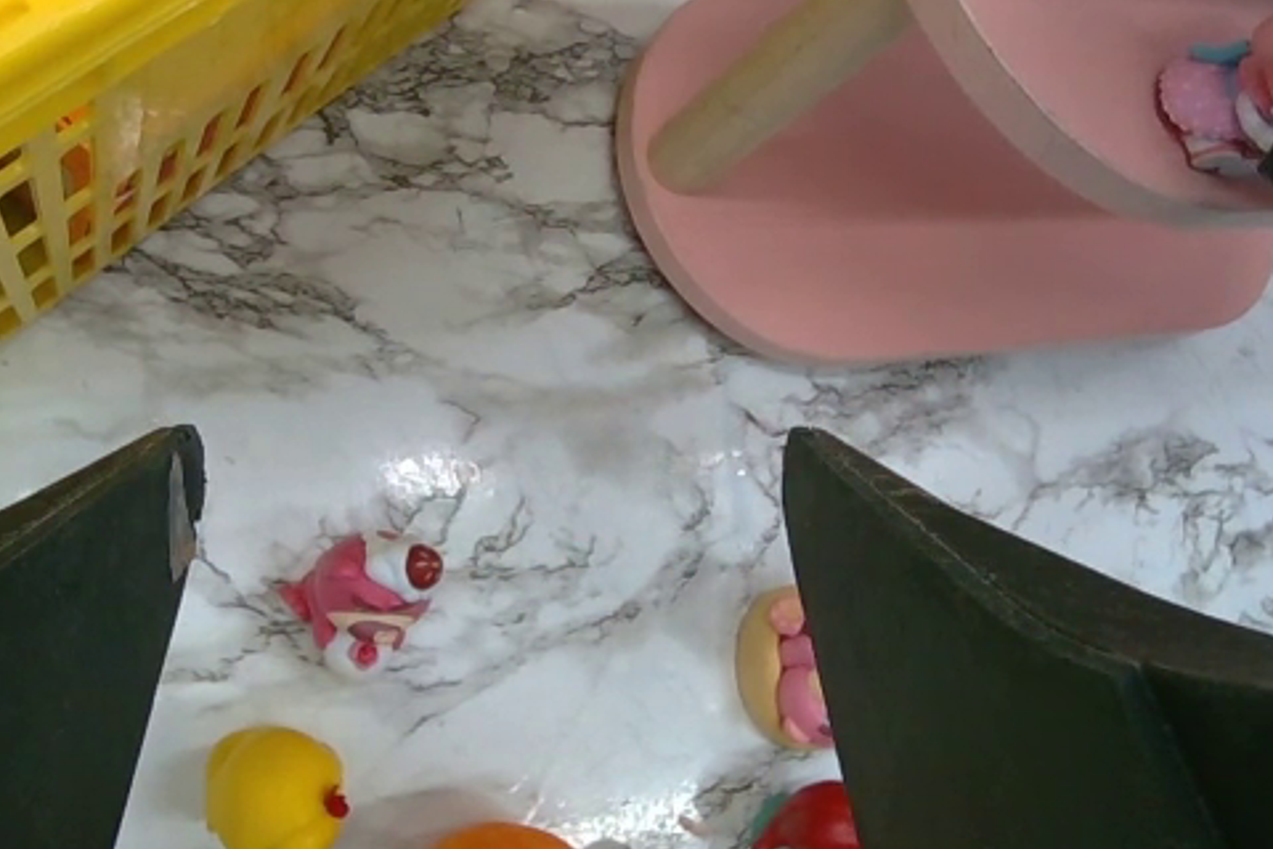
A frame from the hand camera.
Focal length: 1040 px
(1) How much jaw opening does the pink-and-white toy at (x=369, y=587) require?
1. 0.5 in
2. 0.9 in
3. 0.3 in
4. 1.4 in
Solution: 4.
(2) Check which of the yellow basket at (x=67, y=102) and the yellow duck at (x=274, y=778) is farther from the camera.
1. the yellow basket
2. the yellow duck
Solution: 2.
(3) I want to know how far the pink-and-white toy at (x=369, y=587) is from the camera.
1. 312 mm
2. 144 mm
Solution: 1.
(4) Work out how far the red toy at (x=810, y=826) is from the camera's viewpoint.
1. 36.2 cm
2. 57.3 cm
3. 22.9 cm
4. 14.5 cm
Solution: 1.
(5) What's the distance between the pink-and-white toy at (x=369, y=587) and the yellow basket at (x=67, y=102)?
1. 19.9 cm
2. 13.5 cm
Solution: 1.
